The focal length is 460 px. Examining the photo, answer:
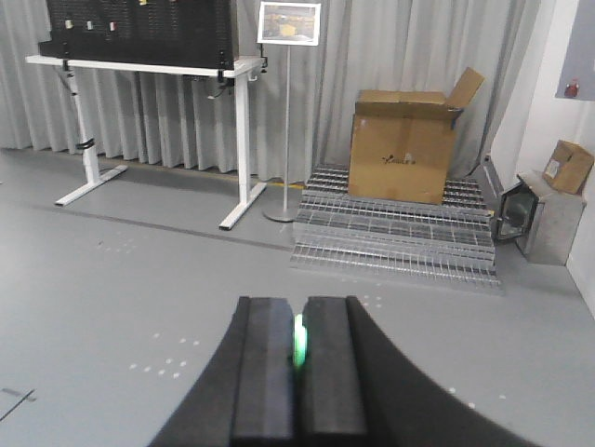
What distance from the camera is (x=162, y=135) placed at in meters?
3.118

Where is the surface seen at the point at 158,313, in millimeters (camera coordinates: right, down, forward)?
(-545, 420, 1819)

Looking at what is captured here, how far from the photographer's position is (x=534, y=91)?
2.434 m

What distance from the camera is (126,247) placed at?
226.5 cm

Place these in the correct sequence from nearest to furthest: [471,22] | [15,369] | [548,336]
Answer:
[15,369], [548,336], [471,22]

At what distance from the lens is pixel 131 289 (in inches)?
77.14

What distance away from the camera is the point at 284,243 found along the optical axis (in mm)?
2348

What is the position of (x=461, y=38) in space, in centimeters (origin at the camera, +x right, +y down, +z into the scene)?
(89.2, -91.1, 250.3)

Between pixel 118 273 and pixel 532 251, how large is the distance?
6.402 feet

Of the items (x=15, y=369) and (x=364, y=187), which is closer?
(x=15, y=369)

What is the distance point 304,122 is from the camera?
2.833 meters

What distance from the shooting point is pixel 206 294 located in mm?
1935

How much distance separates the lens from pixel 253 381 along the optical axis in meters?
0.088

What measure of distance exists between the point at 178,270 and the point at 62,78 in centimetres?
186.8

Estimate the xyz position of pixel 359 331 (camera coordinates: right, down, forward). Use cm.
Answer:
(1.4, 2.8, 10.1)

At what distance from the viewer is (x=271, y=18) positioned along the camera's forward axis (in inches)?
87.32

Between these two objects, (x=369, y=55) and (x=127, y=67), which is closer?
(x=127, y=67)

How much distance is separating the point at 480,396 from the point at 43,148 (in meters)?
3.376

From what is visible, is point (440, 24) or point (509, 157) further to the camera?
point (509, 157)

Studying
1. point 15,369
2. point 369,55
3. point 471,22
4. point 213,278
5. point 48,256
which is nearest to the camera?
point 15,369

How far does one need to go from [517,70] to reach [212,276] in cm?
194.1

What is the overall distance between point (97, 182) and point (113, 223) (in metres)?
0.573

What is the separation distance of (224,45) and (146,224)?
3.399 ft
